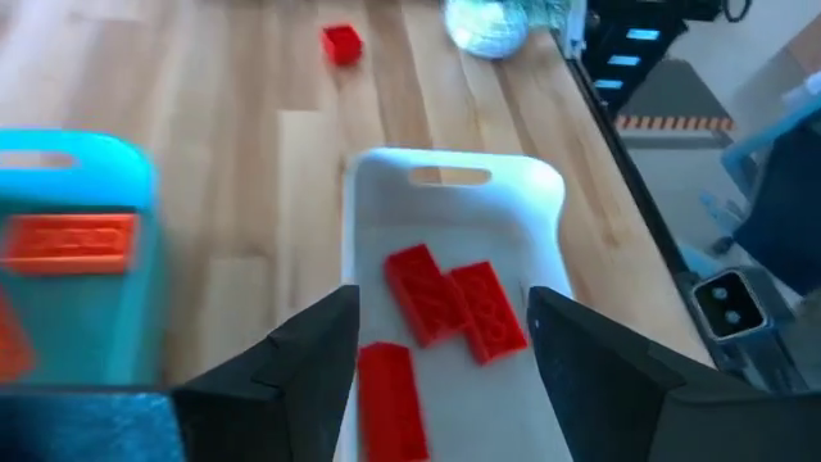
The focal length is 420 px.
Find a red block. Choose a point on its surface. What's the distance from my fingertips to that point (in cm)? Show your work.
Where the fingertips would meet: at (452, 307), depth ≈ 11.0 cm
Red block: at (389, 398), depth ≈ 23.1 cm
Forward = object depth − fingertip depth = 23.1 − 11.0 = 12.1 cm
Right of the fingertips ≈ -2.4 cm
Down from the fingertips ≈ 7.2 cm
Straight-line distance = √(forward² + right² + down²) = √(12.1² + (-2.4)² + 7.2²) = 14.3 cm
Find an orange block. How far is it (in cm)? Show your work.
Pixel: (58, 244)
Edge pixels: (69, 214), (69, 273)
Apparent size = 273 − 214 = 59 px
Actual size ≈ 3.6 cm
Depth = focal length × actual size / apparent size = 420 × 3.6 / 59 = 25.6 cm
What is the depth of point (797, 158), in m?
0.98
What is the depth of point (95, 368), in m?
0.23
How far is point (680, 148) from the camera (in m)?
1.71
